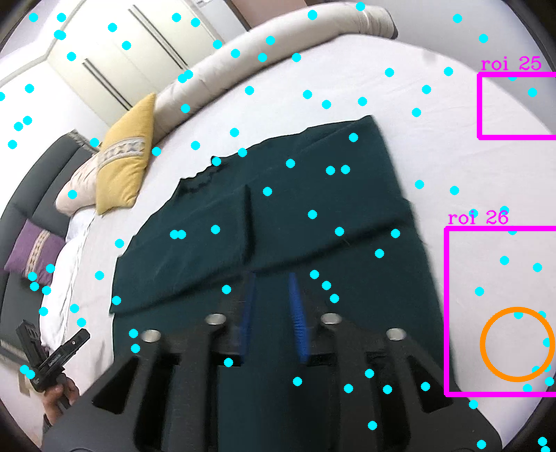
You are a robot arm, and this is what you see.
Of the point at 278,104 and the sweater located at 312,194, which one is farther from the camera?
The point at 278,104

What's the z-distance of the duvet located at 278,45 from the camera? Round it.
Approx. 0.48 m

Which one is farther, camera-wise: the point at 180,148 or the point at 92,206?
The point at 92,206

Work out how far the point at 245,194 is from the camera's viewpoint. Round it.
Approx. 0.25 m

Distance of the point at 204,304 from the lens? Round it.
Approx. 0.22 m

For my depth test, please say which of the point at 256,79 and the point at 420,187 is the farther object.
The point at 256,79

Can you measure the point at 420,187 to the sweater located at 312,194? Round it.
Approx. 0.10 m

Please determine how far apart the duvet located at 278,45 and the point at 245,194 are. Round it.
Approx. 0.56 m

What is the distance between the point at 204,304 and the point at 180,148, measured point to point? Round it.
Approx. 0.45 m

